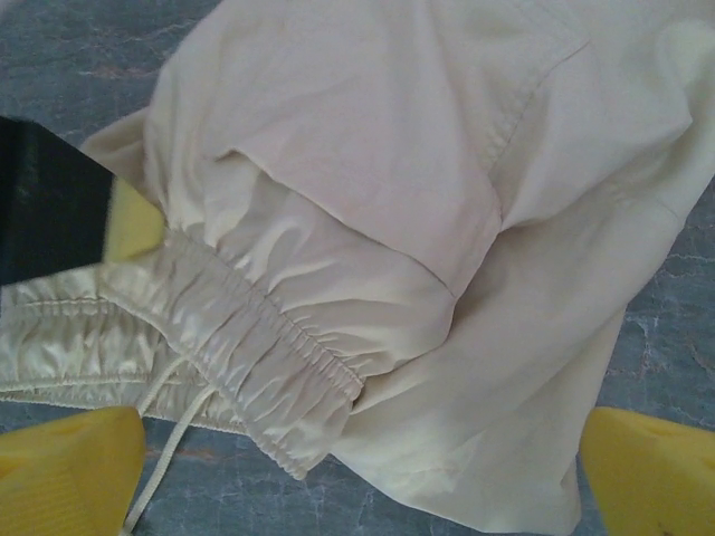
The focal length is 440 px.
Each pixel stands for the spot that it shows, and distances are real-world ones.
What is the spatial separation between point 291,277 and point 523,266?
4.54 inches

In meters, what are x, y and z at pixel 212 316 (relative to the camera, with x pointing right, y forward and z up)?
(-0.066, 0.192, -0.023)

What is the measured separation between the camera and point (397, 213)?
191 mm

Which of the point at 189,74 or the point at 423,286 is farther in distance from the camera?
the point at 189,74

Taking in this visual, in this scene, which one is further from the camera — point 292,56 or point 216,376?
point 292,56

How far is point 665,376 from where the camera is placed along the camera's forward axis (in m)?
0.208

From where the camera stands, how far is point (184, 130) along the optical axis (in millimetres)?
210

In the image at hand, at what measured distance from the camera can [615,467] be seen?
0.271ft

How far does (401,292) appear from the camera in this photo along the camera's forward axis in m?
0.191

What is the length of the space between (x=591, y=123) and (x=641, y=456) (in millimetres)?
177

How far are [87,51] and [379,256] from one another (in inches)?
11.42

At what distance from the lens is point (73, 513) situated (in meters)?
0.072

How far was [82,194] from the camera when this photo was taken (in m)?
0.164

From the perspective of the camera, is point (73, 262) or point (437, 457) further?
point (437, 457)

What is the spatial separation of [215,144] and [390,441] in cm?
16.1

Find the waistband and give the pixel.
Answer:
(258, 335)

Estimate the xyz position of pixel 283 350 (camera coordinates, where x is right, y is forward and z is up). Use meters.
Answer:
(-0.035, 0.192, -0.038)

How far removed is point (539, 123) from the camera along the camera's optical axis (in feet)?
0.675
